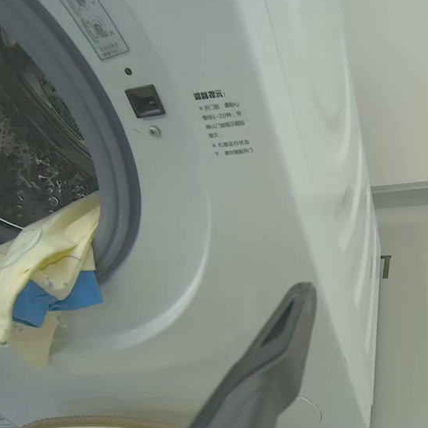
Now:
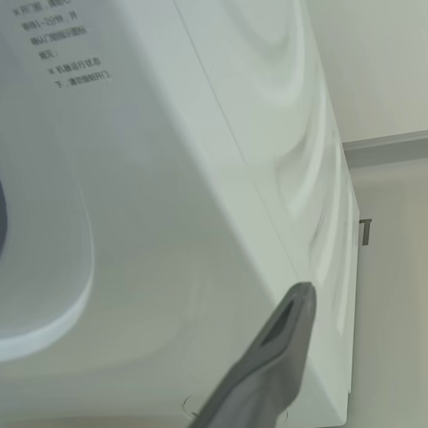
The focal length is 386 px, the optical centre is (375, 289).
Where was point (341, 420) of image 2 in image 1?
[366, 427]
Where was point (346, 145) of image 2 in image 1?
[373, 188]
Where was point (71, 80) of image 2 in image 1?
[225, 152]
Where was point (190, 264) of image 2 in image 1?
[274, 283]
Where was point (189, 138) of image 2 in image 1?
[296, 195]
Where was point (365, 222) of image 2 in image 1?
[385, 258]
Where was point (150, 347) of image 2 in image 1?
[224, 349]
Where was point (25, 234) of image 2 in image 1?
[146, 253]
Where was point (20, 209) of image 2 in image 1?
[148, 234]
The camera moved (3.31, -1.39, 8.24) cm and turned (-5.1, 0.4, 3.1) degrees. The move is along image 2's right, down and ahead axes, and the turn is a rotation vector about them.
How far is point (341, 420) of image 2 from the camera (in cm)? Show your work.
Same point in image 1: (366, 427)
Lens distortion: small
With the camera's turn undone = (366, 427) rotated by (5.1, -0.4, -3.1) degrees = (370, 390)
Parallax in y = 390 - 420 = -30 px
Pixels from centre = 390 - 289 = 101 px
Depth = (focal length * move down - pixels from centre * move ahead) / parallax = (386 * (-1.39) - 101 * 8.24) / (-30) = (-536.54 - 832.24) / (-30) = -1368.78 / (-30) = 45.6 cm
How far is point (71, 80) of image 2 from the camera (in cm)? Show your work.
Same point in image 1: (225, 152)
Lens distortion: too large to triangulate
Estimated depth ~ 18.1 cm
